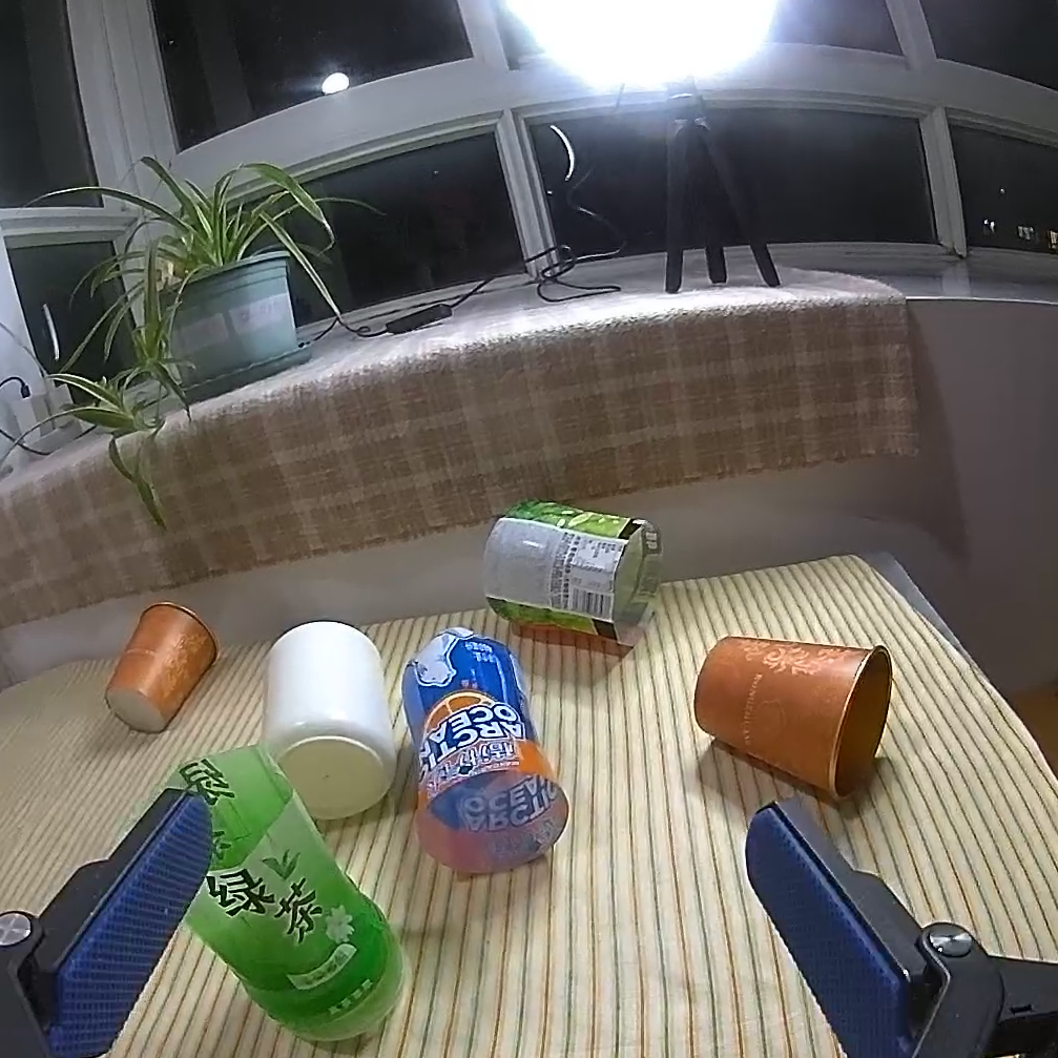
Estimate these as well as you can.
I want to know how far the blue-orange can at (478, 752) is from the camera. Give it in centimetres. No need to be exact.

Its depth is about 27 cm.

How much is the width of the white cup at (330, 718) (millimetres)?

Somewhere near 69 mm.

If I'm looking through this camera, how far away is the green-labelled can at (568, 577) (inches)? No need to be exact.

It's roughly 15 in from the lens.

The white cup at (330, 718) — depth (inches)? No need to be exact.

12 in, roughly.

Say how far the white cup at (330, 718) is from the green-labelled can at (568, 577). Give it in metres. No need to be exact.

Somewhere around 0.17 m.

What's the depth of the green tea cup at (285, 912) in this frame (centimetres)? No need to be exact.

I'd say 18 cm.

